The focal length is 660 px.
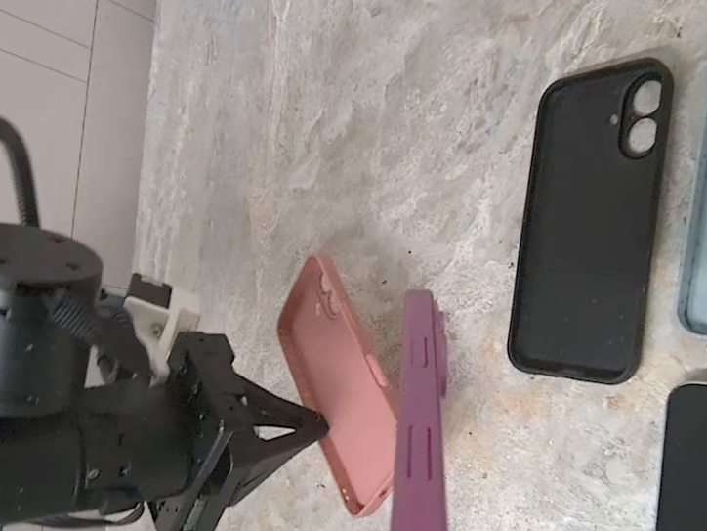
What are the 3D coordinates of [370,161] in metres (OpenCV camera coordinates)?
(0.014, -0.065, 0.490)

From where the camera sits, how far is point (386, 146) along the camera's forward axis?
480 millimetres

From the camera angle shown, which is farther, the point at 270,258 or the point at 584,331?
the point at 270,258

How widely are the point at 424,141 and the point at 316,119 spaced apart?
125mm

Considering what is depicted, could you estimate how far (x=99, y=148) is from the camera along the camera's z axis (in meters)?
0.82

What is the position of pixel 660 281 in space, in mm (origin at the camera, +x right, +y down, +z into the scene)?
(150, 9, 313)

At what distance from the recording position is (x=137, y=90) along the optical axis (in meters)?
0.86

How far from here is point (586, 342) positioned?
13.05 inches

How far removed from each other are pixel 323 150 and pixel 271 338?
147 mm

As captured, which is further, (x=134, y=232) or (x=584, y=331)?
(x=134, y=232)

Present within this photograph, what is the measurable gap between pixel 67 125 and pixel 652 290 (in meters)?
0.70

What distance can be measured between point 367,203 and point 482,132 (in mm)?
104

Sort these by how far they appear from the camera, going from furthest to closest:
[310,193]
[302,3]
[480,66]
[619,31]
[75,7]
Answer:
1. [75,7]
2. [302,3]
3. [310,193]
4. [480,66]
5. [619,31]

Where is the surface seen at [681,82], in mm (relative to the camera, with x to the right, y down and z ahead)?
(161, -81, 325)

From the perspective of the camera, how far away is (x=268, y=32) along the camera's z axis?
625 millimetres

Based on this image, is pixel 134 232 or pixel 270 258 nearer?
pixel 270 258

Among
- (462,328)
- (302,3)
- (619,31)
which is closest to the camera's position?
(619,31)

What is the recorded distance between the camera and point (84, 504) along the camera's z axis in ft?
1.10

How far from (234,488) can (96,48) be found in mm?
626

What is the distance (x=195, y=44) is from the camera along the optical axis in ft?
2.40

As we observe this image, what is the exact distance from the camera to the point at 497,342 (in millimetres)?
376

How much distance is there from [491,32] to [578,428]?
235 millimetres

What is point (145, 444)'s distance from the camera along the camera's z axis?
350mm
